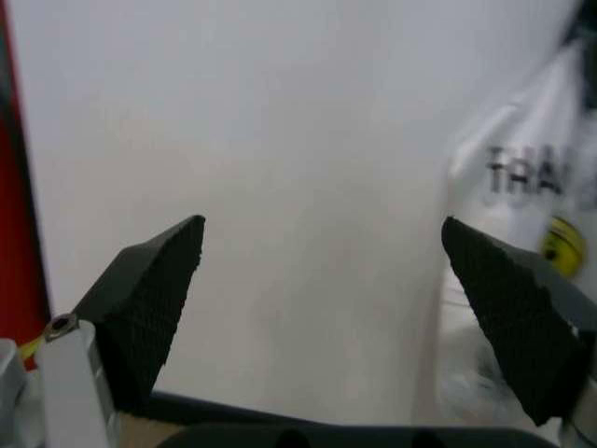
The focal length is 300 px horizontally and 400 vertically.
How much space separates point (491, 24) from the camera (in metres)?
0.39

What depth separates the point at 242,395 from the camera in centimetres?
56.1

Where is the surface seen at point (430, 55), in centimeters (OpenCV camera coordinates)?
(18.0, -17.1, 40.5)

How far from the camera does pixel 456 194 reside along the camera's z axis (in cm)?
43.2

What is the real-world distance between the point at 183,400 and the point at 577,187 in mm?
675

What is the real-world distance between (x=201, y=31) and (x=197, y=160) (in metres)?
0.14

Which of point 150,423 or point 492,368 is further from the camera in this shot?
point 150,423

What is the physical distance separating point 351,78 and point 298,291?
0.26m

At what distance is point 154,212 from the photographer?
1.616 feet

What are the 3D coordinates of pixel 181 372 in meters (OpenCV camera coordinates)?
(-0.214, 0.205, 0.563)

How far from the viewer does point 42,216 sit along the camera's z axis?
51.6 centimetres

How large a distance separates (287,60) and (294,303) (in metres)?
0.28

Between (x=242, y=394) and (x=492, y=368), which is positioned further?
(x=242, y=394)

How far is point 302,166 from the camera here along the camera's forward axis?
0.45 m

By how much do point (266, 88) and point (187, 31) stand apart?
12.4 cm

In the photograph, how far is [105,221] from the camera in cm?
50.5

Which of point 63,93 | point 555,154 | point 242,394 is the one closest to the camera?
point 555,154

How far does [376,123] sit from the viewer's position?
1.414 ft

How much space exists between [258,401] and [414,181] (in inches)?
15.66

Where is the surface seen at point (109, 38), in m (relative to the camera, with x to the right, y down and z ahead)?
(-0.269, -0.202, 0.434)

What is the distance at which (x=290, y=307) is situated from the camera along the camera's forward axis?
51.0cm

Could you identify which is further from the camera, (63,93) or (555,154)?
(63,93)

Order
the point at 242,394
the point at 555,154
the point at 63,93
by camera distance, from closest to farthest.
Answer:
the point at 555,154 < the point at 63,93 < the point at 242,394
